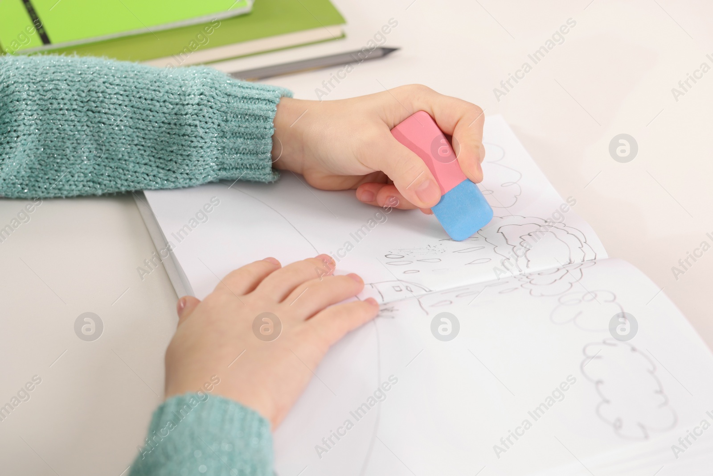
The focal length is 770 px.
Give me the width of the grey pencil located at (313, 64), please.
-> 6 mm
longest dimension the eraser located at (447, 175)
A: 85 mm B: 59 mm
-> B
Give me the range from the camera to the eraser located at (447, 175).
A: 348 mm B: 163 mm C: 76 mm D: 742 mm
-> A
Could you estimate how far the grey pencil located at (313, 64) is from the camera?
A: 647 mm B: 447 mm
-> B
